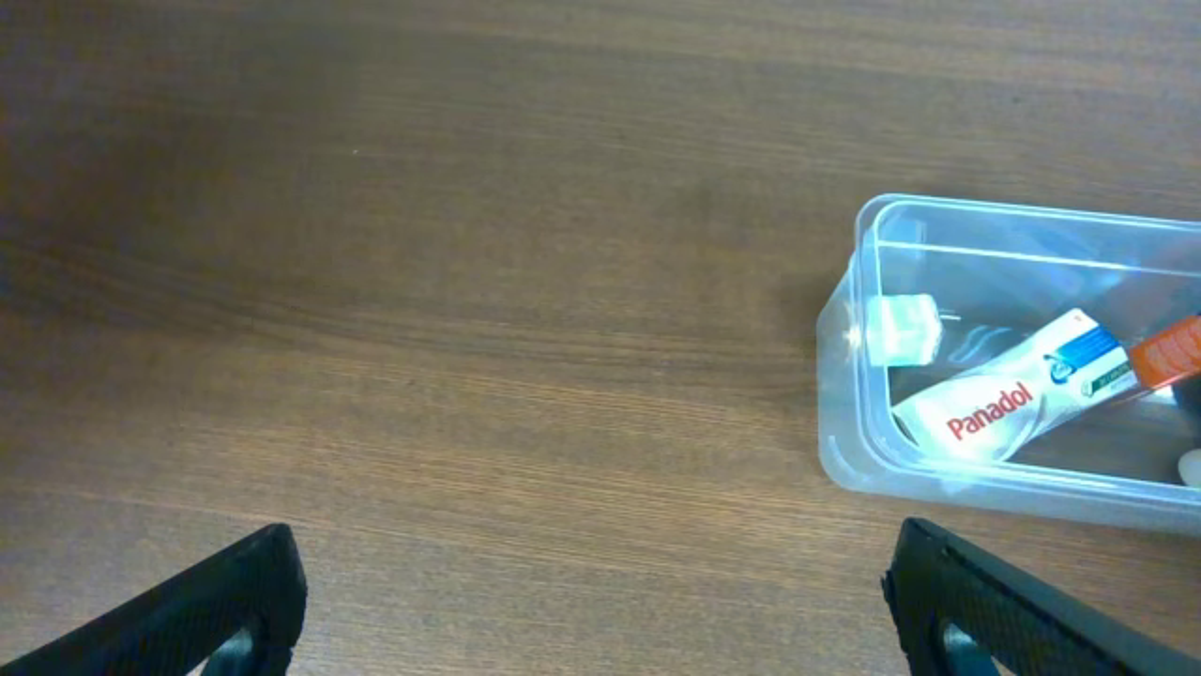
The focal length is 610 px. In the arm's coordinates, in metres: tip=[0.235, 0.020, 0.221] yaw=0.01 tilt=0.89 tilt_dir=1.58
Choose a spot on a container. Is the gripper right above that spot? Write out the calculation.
Container: at (1010, 263)
Spot straight below the gripper: (596, 602)
Gap right in the picture ≈ 0.215 m
Gap up in the picture ≈ 0.161 m
Picture right, in the arm's axes = (cos(yaw), sin(yaw)) = (cos(0.01), sin(0.01)) = (1.000, 0.010)
Picture up, in the arm's axes = (-sin(yaw), cos(yaw)) = (-0.010, 1.000)
Move = gap right × picture right + gap up × picture up = 0.215 × (1.000, 0.010) + 0.161 × (-0.010, 1.000) = (0.213, 0.163) m
New position = tip + move = (0.235, 0.020) + (0.213, 0.163) = (0.448, 0.183) m
Length of the move = √(0.213² + 0.163²) = 0.268 m
Lined up (within 0.02 m)? 0.268 ≥ 0.02, so no
